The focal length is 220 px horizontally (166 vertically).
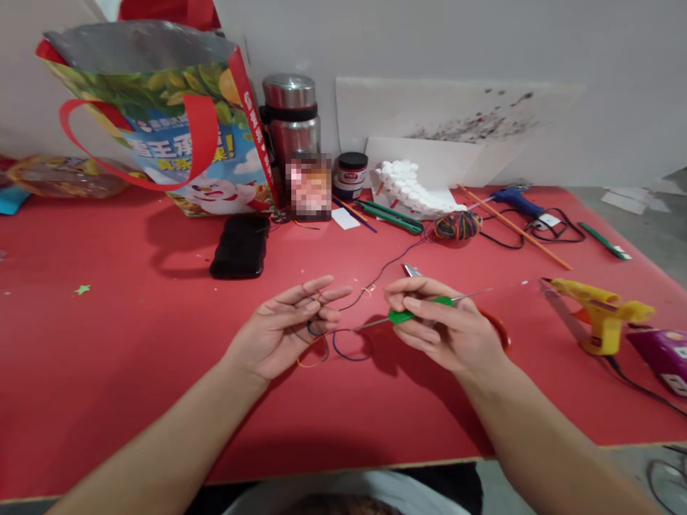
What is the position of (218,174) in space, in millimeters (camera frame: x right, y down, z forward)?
(-177, -155, 312)

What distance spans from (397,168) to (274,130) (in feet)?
0.738

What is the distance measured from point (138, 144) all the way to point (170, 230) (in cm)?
20.8

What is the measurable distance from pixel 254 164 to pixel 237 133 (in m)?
0.053

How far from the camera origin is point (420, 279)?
9.01 inches

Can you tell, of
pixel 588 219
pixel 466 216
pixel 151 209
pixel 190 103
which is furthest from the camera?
pixel 588 219

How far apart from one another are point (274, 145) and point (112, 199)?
37.0 cm

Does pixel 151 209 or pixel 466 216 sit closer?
pixel 466 216

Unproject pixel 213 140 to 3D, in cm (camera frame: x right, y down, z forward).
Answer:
(-12.3, -14.6, 20.9)

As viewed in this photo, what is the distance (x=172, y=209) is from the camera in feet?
1.443

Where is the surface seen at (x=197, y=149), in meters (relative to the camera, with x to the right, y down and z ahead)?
(-0.133, -0.131, 0.202)

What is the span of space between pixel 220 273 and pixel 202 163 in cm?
21.1

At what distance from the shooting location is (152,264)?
34.9 cm

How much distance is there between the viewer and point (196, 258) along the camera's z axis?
0.368 meters

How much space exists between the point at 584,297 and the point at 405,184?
34.7 cm

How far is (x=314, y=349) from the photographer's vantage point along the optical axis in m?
0.292

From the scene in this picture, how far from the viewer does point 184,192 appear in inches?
13.41

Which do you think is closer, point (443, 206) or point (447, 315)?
point (447, 315)

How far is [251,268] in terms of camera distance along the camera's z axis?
1.168 feet

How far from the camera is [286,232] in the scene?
42.3 centimetres

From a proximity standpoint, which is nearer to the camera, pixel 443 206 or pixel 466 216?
pixel 466 216

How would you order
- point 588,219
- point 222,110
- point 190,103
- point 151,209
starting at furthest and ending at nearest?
point 588,219 > point 151,209 > point 222,110 > point 190,103

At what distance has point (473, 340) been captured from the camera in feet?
0.626
